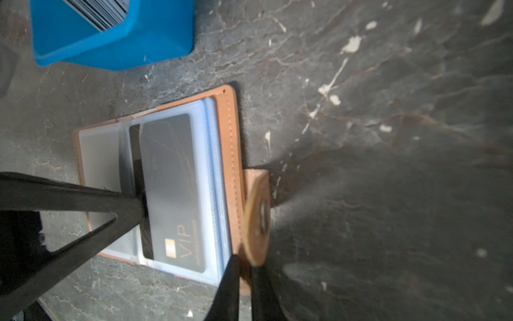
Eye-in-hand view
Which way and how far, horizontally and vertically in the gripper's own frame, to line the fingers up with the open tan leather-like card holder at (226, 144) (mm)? left 9 millimetres, then up 52 millimetres
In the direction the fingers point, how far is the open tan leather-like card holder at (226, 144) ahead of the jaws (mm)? around 26 millimetres
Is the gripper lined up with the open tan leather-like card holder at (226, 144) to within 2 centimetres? no
